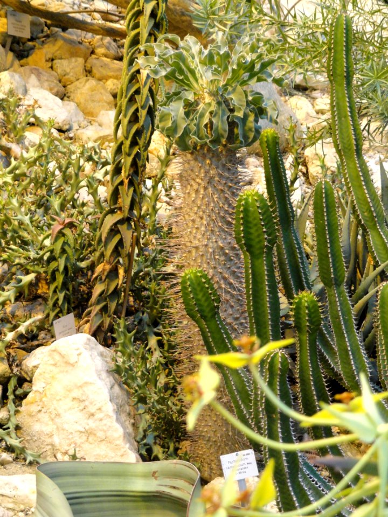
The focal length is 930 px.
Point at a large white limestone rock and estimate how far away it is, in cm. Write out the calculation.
Location: (78, 405)
Edge pixels: (57, 340), (95, 460)
Apparent span = sqrt((95 - 57)^2 + (460 - 340)^2) = 126 px
Real span ≈ 27.7 cm
Depth = focal length * real span / apparent span = 930 * 27.7 / 126 = 204.5 cm
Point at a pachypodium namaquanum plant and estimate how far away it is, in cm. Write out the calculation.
Location: (210, 178)
Edge pixels: (207, 475), (220, 33)
Apparent span = sqrt((220 - 207)^2 + (475 - 33)^2) = 442 px
Real span ≈ 93.8 cm
Depth = focal length * real span / apparent span = 930 * 93.8 / 442 = 197.4 cm
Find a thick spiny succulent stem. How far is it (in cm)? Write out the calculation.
Location: (289, 236)
Edge pixels: (263, 131), (326, 368)
Apparent span = sqrt((326 - 263)^2 + (368 - 131)^2) = 245 px
Real span ≈ 53.1 cm
Depth = focal length * real span / apparent span = 930 * 53.1 / 245 = 201.6 cm
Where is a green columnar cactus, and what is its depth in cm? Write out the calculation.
Location: (263, 327)
Edge pixels: (239, 197), (289, 508)
Apparent span = sqrt((289 - 239)^2 + (508 - 197)^2) = 315 px
Real span ≈ 56.7 cm
Depth = focal length * real span / apparent span = 930 * 56.7 / 315 = 167.4 cm
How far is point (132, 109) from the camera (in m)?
2.097
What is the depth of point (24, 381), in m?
2.314
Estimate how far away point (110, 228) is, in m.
2.168
